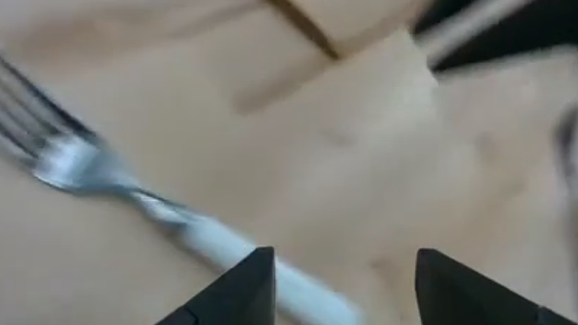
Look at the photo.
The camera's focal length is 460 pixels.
Measured left/right from the fingertips, the white handle at column 321, row 310 sits 0.003 m left.
Seen from the hand camera, aiming at the white handle at column 321, row 310 calls for a shift down.
The white handle at column 321, row 310 has a depth from the camera of 0.195 m.
